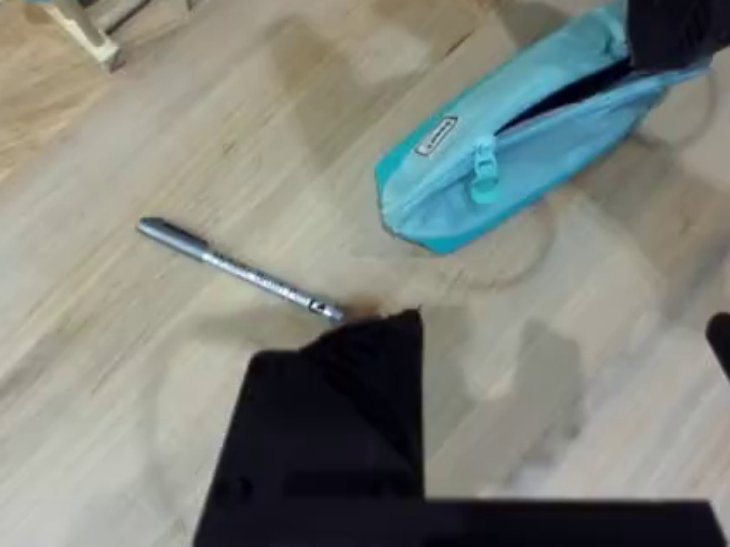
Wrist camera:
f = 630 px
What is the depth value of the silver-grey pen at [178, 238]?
That's 39.6 centimeters.

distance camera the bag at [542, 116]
Its depth is about 35.7 centimeters.

